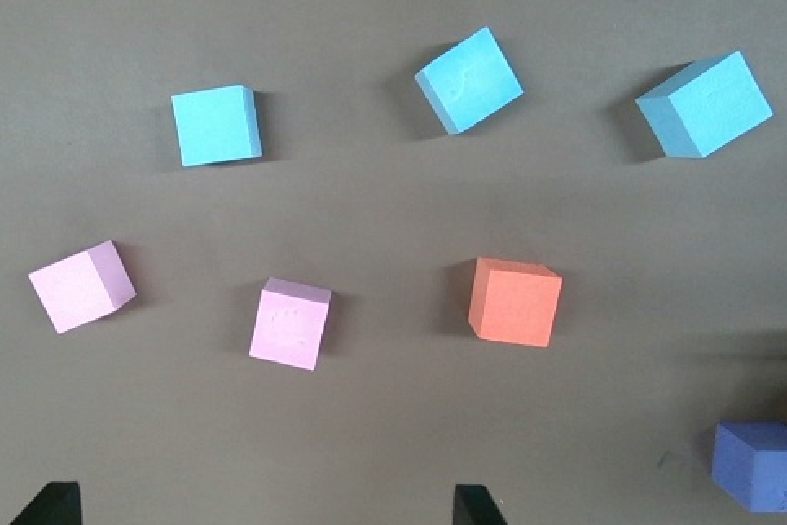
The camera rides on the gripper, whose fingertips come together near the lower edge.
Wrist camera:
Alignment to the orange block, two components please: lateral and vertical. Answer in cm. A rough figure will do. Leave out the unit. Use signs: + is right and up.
(19, 1)
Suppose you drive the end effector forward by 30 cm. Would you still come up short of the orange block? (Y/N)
Y.
